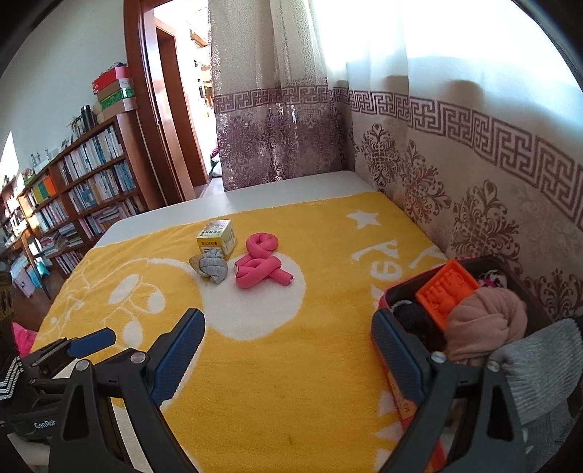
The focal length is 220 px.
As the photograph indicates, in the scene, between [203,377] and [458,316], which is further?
[203,377]

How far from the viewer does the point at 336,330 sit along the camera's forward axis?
0.719 feet

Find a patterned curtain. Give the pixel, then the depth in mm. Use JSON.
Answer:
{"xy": [456, 175], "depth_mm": 218}

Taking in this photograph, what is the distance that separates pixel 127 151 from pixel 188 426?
140.4 centimetres

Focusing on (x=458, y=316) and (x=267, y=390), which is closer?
(x=458, y=316)

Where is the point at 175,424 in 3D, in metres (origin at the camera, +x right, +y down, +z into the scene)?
(-0.107, 0.169, 0.146)

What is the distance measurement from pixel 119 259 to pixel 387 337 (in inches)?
19.99

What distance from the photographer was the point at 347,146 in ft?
1.900

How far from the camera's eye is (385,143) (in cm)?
38.6

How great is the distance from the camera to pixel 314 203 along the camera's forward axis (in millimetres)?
448

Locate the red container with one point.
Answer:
(405,400)

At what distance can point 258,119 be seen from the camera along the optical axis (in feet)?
1.726

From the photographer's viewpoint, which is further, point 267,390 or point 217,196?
point 217,196

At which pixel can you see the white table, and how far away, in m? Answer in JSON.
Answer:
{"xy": [292, 186], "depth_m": 0.549}

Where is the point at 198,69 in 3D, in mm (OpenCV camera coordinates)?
(-1459, -2977, 2590)

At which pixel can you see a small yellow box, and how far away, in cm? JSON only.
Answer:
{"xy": [217, 240], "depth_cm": 32.0}

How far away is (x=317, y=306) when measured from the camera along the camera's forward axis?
249mm

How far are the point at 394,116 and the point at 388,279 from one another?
0.296m

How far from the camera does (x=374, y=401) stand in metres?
0.151

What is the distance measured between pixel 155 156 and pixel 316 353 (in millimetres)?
1532

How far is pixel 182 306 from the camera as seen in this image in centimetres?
27.4

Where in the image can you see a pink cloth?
(485,328)
